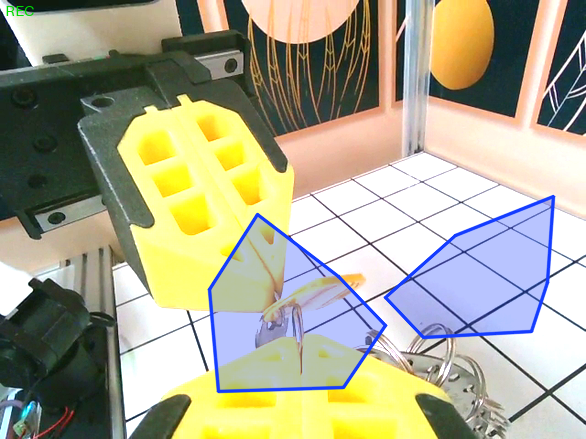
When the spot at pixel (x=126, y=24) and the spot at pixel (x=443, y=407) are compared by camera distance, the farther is the spot at pixel (x=126, y=24).
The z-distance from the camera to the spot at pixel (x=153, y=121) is 105 millimetres.
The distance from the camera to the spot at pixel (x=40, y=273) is 649 millimetres.
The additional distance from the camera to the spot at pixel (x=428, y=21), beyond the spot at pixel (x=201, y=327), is 249 millimetres.
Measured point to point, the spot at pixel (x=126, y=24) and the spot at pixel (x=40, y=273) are 680 millimetres apart.
